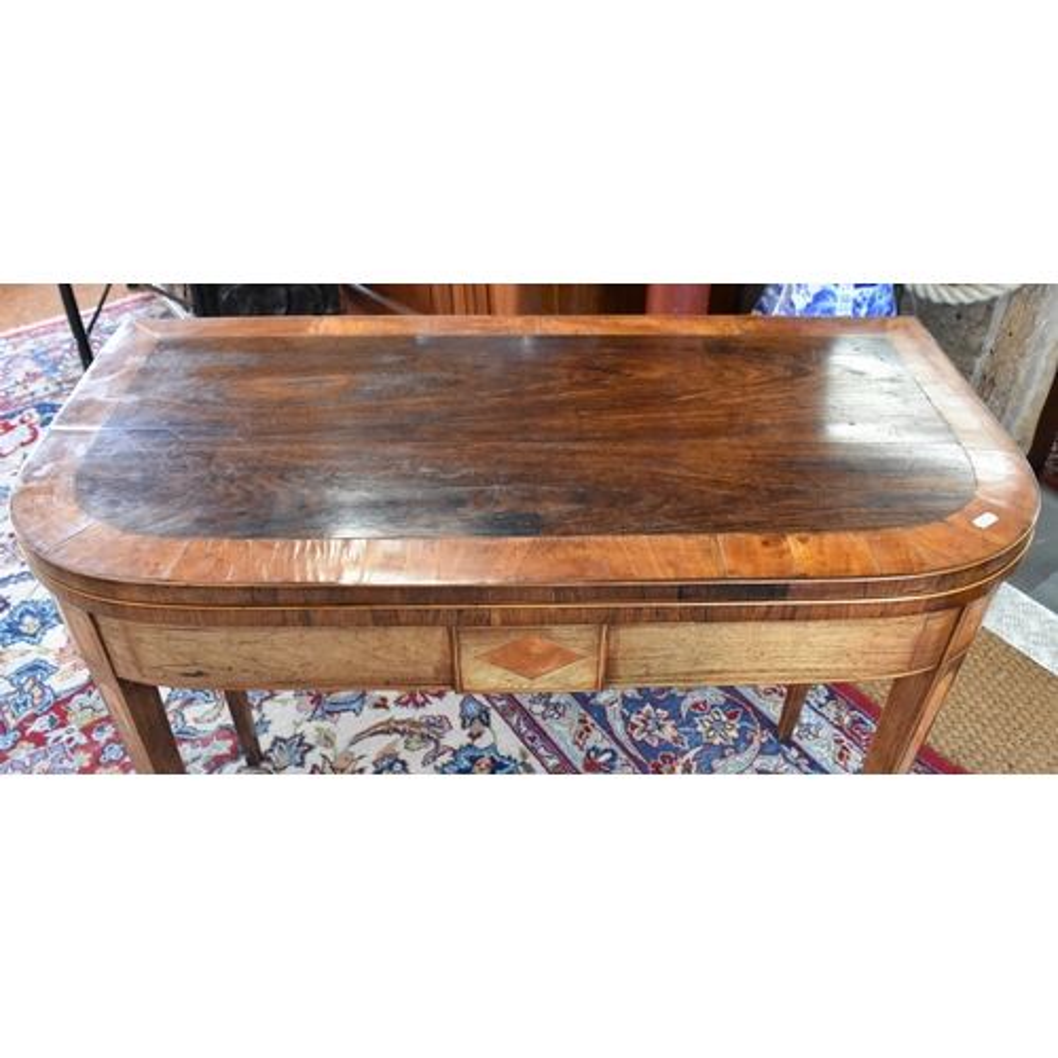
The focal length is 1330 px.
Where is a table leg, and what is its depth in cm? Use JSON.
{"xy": [919, 701], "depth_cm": 127.8}
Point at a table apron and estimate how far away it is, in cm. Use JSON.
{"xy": [525, 654], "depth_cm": 120.4}
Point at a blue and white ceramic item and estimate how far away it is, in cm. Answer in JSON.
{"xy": [828, 299], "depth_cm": 178.3}
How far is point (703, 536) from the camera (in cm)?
119.3
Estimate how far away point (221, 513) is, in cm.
121.5
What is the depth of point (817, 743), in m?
1.578
